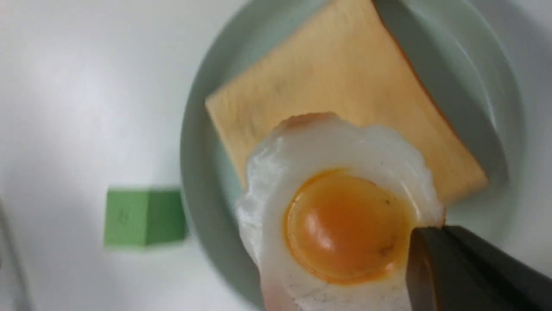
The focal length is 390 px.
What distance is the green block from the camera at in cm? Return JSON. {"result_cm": 23.9}
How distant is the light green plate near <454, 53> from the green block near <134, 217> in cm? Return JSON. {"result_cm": 20.3}
